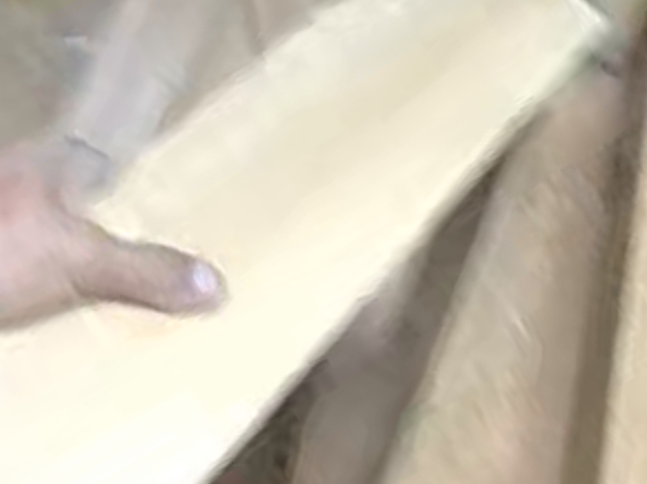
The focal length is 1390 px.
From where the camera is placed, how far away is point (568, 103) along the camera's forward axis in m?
0.870

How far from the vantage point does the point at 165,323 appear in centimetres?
53.9

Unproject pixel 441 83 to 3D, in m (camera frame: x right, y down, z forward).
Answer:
(0.058, -0.078, 0.681)

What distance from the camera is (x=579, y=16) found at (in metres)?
0.743

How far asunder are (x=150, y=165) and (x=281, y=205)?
59mm

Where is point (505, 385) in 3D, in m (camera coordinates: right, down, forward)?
(0.107, 0.084, 0.813)

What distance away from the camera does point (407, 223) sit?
62.0 centimetres

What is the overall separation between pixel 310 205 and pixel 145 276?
0.097 meters

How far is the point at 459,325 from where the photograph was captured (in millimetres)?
838

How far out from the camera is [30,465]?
1.610ft

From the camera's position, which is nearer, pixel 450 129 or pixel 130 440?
pixel 130 440

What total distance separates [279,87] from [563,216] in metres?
0.252

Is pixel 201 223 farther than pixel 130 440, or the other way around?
pixel 201 223

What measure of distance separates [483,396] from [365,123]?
0.238m

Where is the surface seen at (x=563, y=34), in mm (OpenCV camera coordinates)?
(127, -111, 726)

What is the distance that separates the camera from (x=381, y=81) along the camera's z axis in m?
0.666

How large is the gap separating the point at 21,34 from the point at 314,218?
127.5cm

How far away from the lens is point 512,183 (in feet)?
2.848

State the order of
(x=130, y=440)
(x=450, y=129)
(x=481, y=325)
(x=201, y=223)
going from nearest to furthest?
(x=130, y=440)
(x=201, y=223)
(x=450, y=129)
(x=481, y=325)

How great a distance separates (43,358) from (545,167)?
0.438 meters

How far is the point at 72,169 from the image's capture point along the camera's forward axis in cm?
54.4

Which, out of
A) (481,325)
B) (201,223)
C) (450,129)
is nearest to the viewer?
(201,223)

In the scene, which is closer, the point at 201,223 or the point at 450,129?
the point at 201,223
